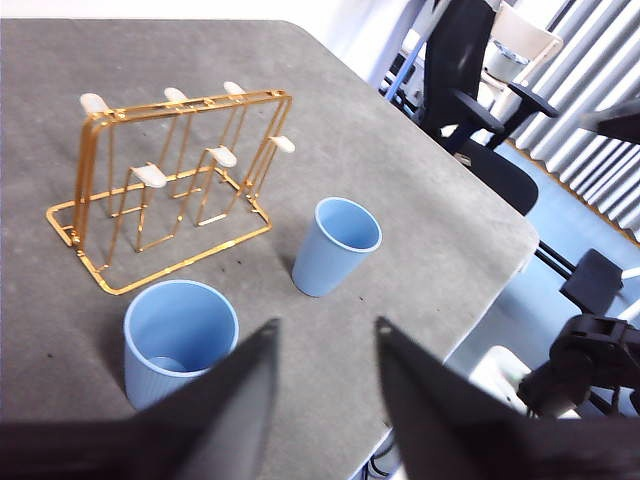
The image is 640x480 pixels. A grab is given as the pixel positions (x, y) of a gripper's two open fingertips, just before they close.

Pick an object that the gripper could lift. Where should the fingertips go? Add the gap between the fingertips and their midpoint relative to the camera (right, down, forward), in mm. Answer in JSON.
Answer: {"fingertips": [[306, 217], [370, 260]], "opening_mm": 90, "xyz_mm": [13, -2, 526]}

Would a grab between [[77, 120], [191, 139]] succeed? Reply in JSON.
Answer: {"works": true}

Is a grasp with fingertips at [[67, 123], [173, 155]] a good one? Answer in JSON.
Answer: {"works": true}

